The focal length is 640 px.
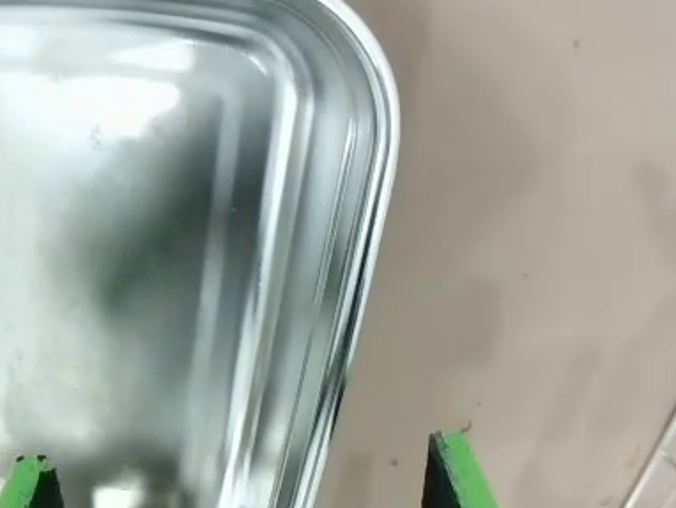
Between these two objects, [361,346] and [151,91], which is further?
[361,346]

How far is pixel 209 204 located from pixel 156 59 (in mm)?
40

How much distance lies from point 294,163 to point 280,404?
7.4cm

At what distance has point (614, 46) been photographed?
6.63 inches

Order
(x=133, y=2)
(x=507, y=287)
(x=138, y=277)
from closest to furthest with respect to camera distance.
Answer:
(x=133, y=2) < (x=138, y=277) < (x=507, y=287)

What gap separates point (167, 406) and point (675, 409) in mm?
189

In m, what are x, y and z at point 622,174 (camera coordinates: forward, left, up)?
(0.183, -0.087, 0.025)

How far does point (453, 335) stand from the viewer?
19.3 centimetres

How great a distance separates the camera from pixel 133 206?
16.2 cm

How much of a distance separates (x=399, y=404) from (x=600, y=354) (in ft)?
0.238

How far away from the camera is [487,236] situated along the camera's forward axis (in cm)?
18.3

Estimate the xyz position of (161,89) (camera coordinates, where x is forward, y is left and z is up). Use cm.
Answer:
(15.3, 4.3, 4.2)

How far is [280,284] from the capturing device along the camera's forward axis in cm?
17.7

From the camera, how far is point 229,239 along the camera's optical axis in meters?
0.170

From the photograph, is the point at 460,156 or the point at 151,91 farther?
the point at 460,156

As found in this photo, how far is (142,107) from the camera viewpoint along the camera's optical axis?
0.153m

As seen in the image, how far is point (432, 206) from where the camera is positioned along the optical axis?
0.177 meters

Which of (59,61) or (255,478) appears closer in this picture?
(59,61)

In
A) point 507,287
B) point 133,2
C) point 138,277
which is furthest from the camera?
point 507,287

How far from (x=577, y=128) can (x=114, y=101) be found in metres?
0.127

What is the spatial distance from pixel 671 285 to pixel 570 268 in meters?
0.044

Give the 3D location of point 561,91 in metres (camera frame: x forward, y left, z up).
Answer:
(0.171, -0.063, 0.046)

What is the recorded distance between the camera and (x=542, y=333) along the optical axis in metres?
0.198
